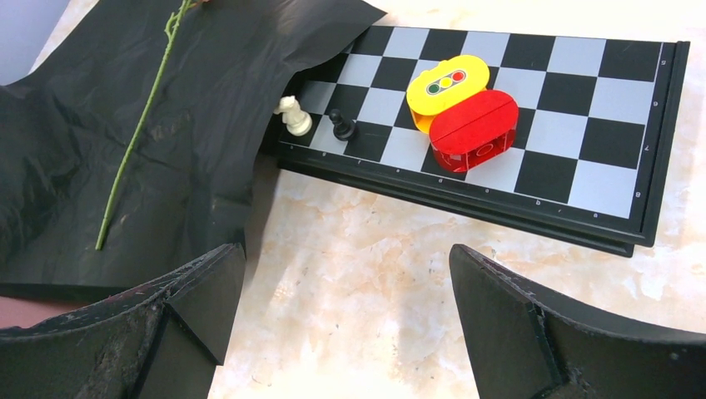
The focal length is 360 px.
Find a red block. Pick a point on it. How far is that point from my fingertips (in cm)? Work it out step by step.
Where the fingertips would meet: pixel (343, 251), depth ~ 14.9 cm
Red block: pixel (471, 130), depth ~ 25.4 cm
Forward = object depth - fingertip depth = 25.4 - 14.9 = 10.5 cm
Right of the fingertips ~ 8.8 cm
Down from the fingertips ~ -7.1 cm
Straight-line distance = sqrt(forward**2 + right**2 + down**2) = sqrt(10.5**2 + 8.8**2 + (-7.1)**2) = 15.4 cm
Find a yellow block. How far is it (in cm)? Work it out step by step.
Pixel: (444, 85)
Opposite edges: (411, 112), (481, 59)
Size in the image = sqrt((481 - 411)**2 + (112 - 59)**2) = 88 px
Real size ~ 6.6 cm
Depth = focal length * real size / size in the image = 360 * 6.6 / 88 = 27.0 cm
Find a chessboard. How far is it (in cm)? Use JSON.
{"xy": [569, 187], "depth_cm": 25.2}
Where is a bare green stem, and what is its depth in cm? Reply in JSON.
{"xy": [175, 18], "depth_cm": 50.2}
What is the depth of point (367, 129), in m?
0.32
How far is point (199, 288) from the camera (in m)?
0.10
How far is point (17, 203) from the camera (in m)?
0.48
